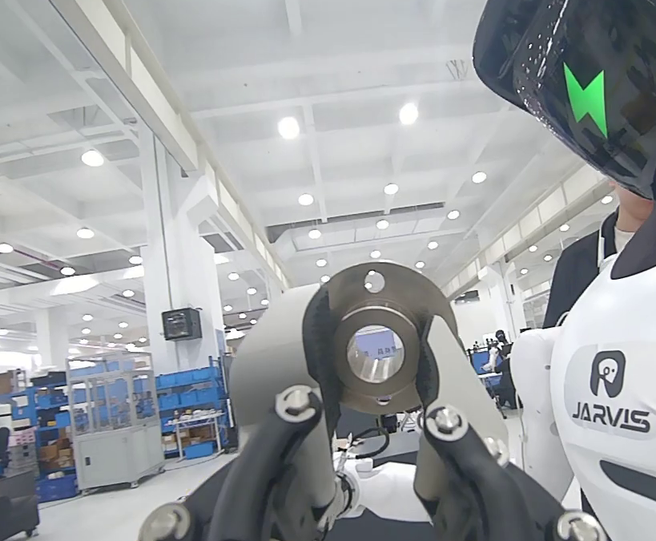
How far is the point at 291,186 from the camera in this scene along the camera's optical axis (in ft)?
24.359

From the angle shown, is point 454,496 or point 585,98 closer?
point 454,496

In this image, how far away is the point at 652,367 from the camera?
19.6 centimetres

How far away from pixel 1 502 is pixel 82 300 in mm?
4982

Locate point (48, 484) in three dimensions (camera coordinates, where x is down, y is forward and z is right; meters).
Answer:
(2.961, 5.217, -3.947)

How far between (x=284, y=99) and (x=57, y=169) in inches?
135.17

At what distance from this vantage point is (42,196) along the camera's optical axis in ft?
20.882

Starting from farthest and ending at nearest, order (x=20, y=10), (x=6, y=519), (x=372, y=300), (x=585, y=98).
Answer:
(x=20, y=10) > (x=6, y=519) > (x=585, y=98) > (x=372, y=300)

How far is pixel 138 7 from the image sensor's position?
429.3cm

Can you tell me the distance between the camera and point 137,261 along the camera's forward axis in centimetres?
770.1

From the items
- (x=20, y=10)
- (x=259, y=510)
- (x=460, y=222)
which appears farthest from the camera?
(x=460, y=222)

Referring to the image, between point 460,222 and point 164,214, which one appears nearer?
point 164,214

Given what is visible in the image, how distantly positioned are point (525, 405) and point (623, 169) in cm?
32.2

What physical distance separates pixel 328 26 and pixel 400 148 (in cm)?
249.1

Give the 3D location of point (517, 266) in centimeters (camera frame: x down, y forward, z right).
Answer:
(-12.2, 815.6, 416.7)

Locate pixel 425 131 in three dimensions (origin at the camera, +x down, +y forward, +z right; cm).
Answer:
(-225.6, 645.8, 160.1)

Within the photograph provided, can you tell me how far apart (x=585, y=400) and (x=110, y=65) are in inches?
193.30

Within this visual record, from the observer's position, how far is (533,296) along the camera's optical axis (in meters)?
7.816

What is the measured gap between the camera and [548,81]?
0.309 meters

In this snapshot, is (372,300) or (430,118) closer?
(372,300)

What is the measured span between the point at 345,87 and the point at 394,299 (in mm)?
5750

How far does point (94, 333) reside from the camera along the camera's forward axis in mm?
7751

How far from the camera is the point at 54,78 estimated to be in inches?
184.30
